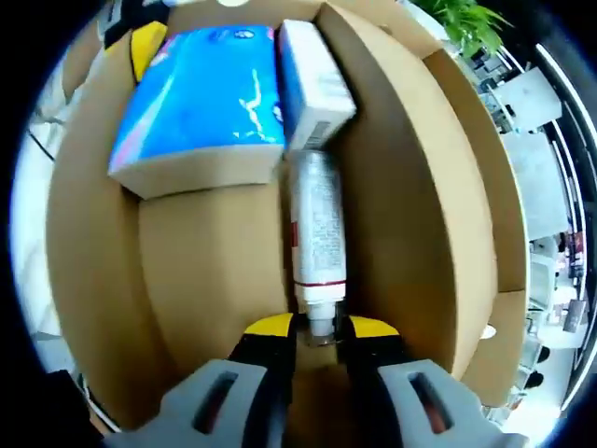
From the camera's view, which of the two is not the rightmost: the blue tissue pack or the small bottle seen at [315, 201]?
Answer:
the blue tissue pack
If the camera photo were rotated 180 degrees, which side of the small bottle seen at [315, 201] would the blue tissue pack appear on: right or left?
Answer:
right
